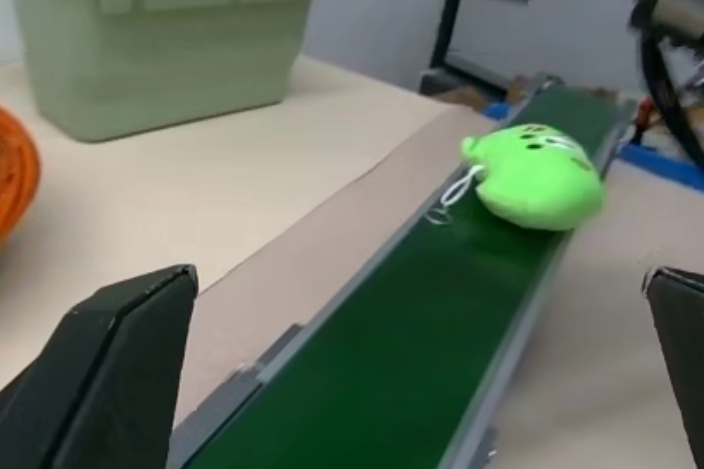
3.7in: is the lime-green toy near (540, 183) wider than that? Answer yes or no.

No

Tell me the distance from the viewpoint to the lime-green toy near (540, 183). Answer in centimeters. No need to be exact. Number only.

39

